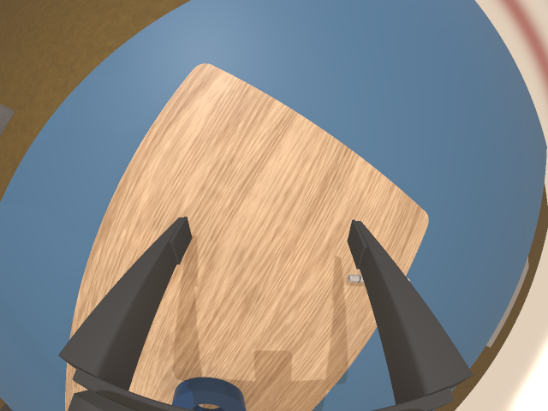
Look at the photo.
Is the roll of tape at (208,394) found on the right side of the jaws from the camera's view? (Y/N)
N.
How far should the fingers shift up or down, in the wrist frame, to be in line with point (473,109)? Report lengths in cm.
9.4 cm up.
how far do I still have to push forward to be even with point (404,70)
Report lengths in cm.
Approx. 13.6 cm.
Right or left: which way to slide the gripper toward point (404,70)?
Right.
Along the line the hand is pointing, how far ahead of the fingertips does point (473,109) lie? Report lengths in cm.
Approx. 16.2 cm.
